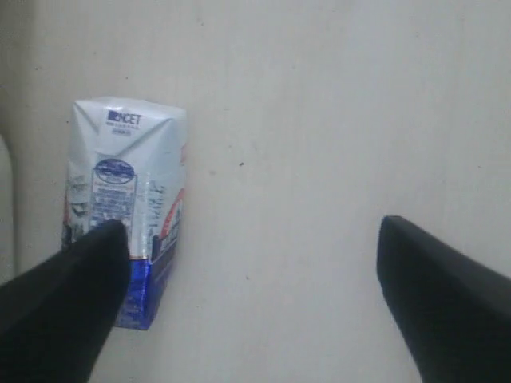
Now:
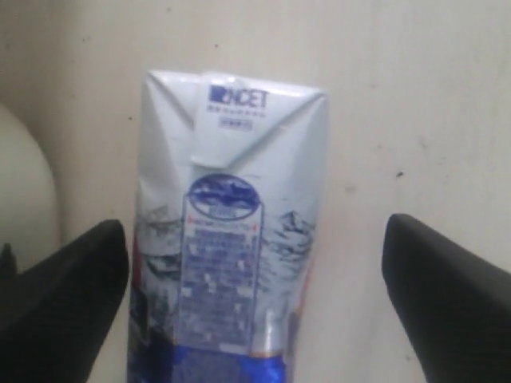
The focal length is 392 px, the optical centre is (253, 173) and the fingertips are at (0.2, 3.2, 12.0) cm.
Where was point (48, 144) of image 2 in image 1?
[10, 137]
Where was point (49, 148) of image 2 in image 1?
[11, 139]
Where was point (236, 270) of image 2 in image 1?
[121, 211]
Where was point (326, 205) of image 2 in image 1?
[196, 181]
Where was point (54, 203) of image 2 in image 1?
[13, 176]
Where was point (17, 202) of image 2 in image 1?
out of view
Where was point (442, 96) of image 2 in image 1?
[267, 118]
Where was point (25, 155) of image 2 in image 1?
out of view
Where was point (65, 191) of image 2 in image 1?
[19, 168]
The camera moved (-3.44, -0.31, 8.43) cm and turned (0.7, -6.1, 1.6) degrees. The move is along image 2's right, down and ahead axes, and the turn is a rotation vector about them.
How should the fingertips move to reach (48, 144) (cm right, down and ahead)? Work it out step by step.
Same point in image 1: (10, 137)
Lens distortion: small, but the shift is too small to rely on once the turn is undone
Depth ≈ 14.8 cm
Right of the camera = (x - centre x) × depth / focal length = (48 - 253) × 14.8 / 392 = -7.7 cm
Down from the camera = (y - centre y) × depth / focal length = (144 - 173) × 14.8 / 392 = -1.1 cm
Offset = (right, down, depth) - fingertips = (-7.7, -1.1, 14.8) - (0.2, 3.2, 12.0) = (-7.9, -4.3, 2.8) cm
Between the fingers? no
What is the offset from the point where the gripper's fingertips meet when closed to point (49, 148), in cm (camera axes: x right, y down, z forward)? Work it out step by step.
Same point in image 1: (11, 139)
Lens distortion: small, but the shift is too small to rely on once the turn is undone
Depth ≈ 14.8 cm
Right of the camera = (x - centre x) × depth / focal length = (49 - 253) × 14.8 / 392 = -7.7 cm
Down from the camera = (y - centre y) × depth / focal length = (148 - 173) × 14.8 / 392 = -0.9 cm
Offset = (right, down, depth) - fingertips = (-7.7, -0.9, 14.8) - (0.2, 3.2, 12.0) = (-7.9, -4.1, 2.8) cm
Between the fingers? no
